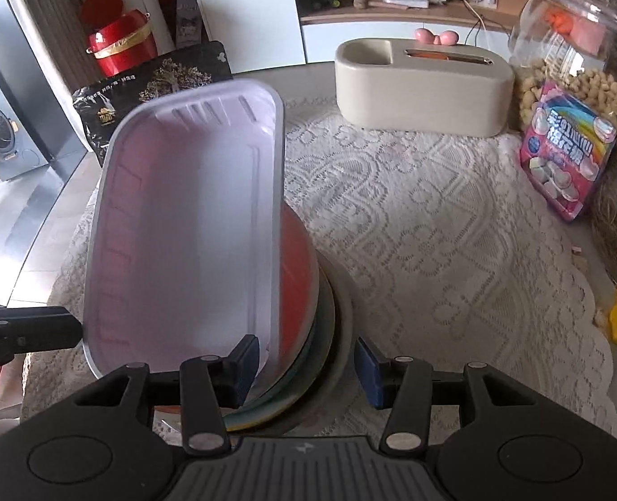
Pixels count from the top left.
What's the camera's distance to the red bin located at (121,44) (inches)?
Maybe 39.2 in.
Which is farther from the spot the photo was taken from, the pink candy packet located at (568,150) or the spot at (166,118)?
The pink candy packet located at (568,150) is the farther one.
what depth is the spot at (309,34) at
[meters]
I'd estimate 1.366 m.
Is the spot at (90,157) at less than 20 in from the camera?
no
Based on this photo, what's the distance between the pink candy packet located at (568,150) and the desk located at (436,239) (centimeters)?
About 21.3 cm.
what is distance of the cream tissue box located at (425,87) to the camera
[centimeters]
About 36.6 cm from the camera.
